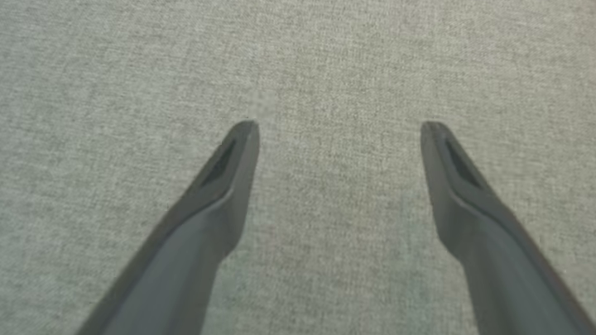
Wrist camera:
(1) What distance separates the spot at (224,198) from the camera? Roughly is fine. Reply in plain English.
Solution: In this image, the depth of the spot at (224,198) is roughly 8 centimetres.
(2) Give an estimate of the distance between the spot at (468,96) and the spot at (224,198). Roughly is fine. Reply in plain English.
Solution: As the crow flies, the spot at (468,96) to the spot at (224,198) is 10 centimetres.
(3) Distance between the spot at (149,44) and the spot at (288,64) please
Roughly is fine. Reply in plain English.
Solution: The segment joining the spot at (149,44) and the spot at (288,64) has a length of 5 centimetres.
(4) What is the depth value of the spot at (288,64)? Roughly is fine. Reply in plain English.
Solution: Looking through the camera, the spot at (288,64) is about 15 centimetres away.
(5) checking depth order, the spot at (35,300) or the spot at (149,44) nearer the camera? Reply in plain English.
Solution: Looking at the spot at (35,300) and the spot at (149,44), the camera sits closer to the spot at (35,300).
